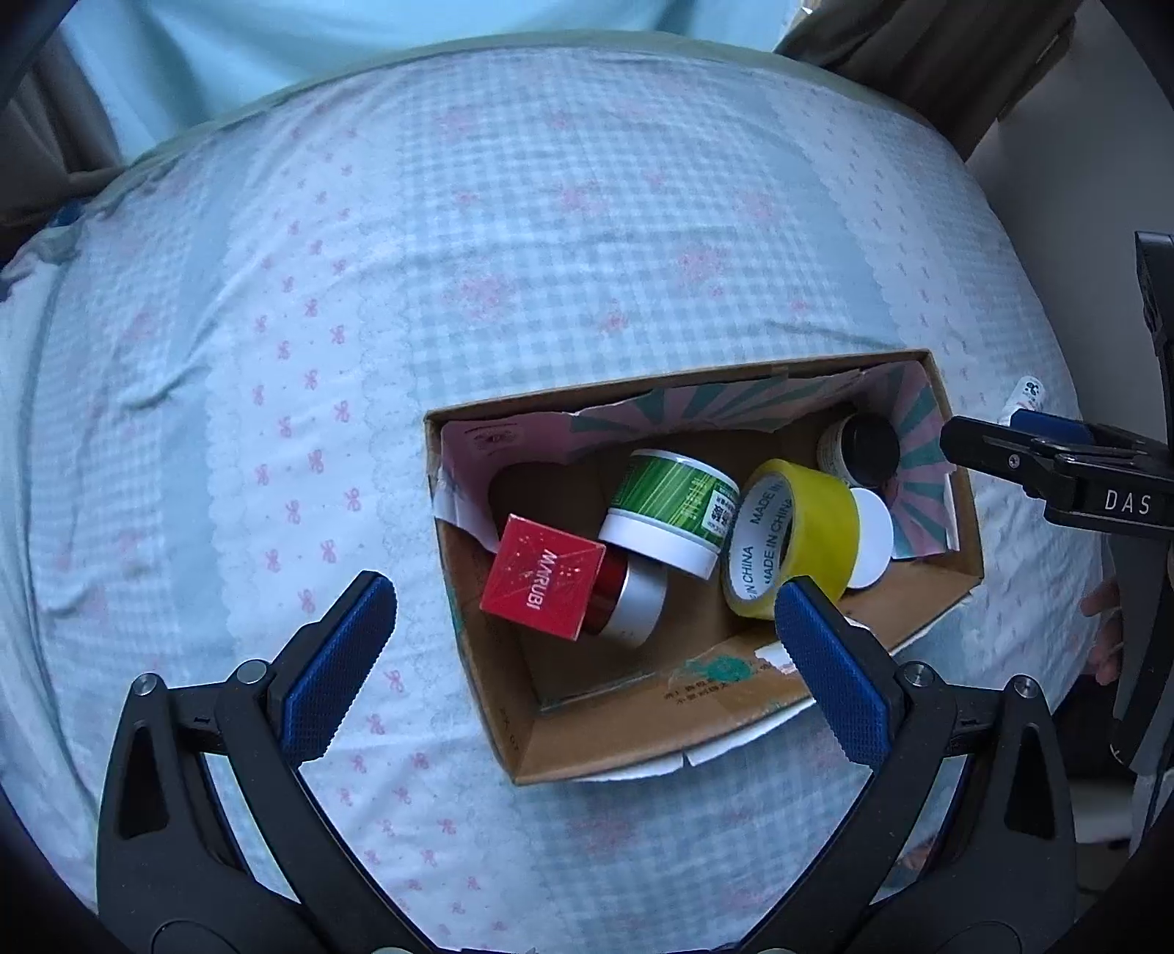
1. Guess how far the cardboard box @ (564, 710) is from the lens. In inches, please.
The depth is 8.9 in.
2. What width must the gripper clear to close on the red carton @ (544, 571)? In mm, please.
40 mm, roughly.
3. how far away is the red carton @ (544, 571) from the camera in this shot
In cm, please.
Estimated at 16.9 cm.
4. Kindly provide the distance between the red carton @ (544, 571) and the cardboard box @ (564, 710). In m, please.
Approximately 0.116 m.
